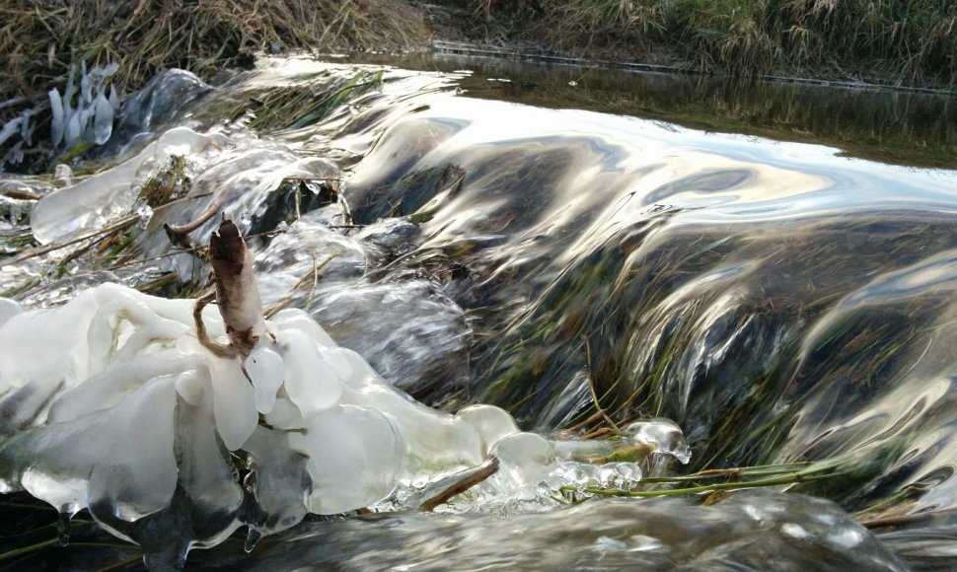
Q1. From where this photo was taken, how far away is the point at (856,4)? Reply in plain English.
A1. Somewhere near 302.7 cm.

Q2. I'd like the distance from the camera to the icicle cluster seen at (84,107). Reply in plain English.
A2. 220.0 cm or so.

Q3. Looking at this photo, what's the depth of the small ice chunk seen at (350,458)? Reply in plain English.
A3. It's 73.7 cm away.

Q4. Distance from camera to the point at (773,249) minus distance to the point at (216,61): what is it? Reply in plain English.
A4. That's about -131.7 cm.

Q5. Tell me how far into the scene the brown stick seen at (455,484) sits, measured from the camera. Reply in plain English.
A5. 77.4 cm or so.

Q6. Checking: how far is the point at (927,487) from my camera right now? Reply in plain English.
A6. Estimated at 71.1 cm.

